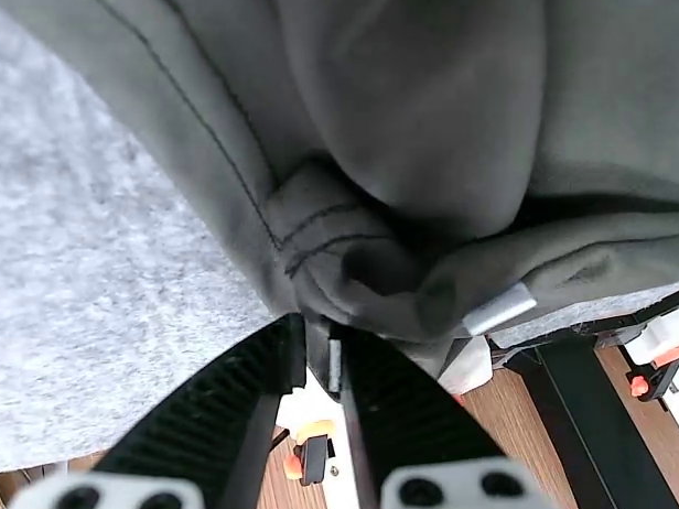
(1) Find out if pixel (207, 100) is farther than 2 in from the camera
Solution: yes
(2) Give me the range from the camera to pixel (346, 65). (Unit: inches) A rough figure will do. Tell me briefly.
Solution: From the viewpoint of this photo, pixel (346, 65) is 4 in away.
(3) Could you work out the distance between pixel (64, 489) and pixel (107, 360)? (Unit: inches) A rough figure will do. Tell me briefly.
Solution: Pixel (64, 489) and pixel (107, 360) sit about 4 in from each other.
